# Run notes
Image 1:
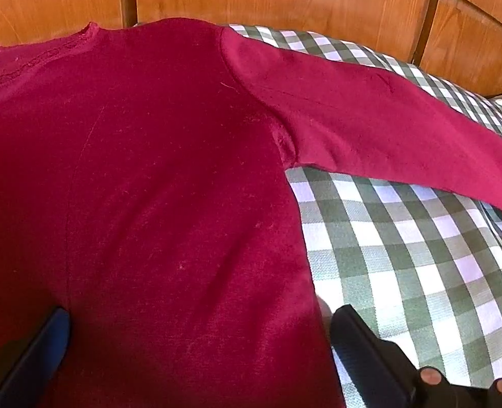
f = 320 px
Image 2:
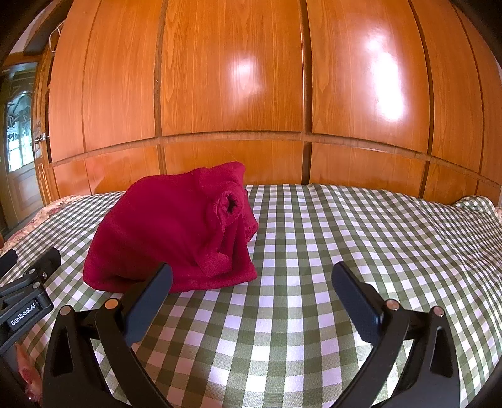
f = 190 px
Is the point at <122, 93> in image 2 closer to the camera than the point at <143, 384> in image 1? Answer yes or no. No.
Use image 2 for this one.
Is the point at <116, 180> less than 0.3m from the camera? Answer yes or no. No.
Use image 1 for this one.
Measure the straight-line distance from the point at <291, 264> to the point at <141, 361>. 0.064m.
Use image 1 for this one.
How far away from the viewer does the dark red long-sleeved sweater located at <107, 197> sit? 0.122m.
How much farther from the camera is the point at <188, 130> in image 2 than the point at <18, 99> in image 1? 0.248m.
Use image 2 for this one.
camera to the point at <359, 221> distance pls 0.291m.
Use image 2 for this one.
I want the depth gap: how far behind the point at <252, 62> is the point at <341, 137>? 0.077m.
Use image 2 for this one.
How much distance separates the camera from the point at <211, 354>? 0.109m.
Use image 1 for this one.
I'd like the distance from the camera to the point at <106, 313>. 0.094m.
